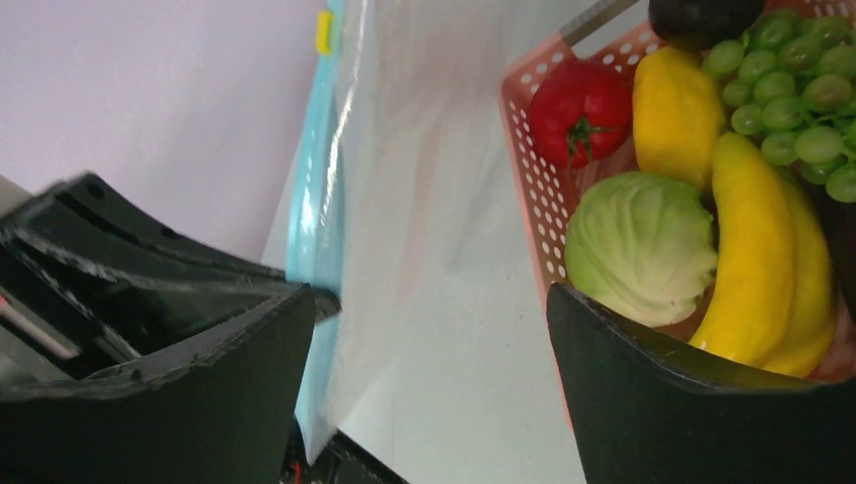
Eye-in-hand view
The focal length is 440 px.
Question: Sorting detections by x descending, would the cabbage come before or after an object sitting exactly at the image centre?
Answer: Before

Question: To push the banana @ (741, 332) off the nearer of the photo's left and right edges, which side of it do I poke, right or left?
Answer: Left

